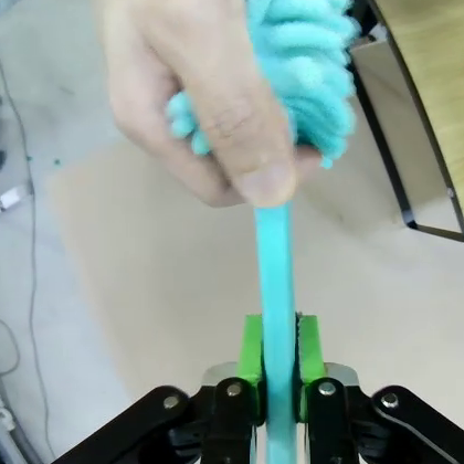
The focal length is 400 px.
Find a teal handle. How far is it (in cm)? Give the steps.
Pixel: (274, 225)
Opposite edges: (262, 342), (296, 341)
Size in pixels = √((296 - 262)² + (342 - 341)²) = 34 px
Real size ≈ 1.0 cm
Distance = focal length × real size / size in pixels = 400 × 1.0 / 34 = 11.8 cm
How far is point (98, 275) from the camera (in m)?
0.444
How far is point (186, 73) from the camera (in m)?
0.100
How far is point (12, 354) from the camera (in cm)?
142.2
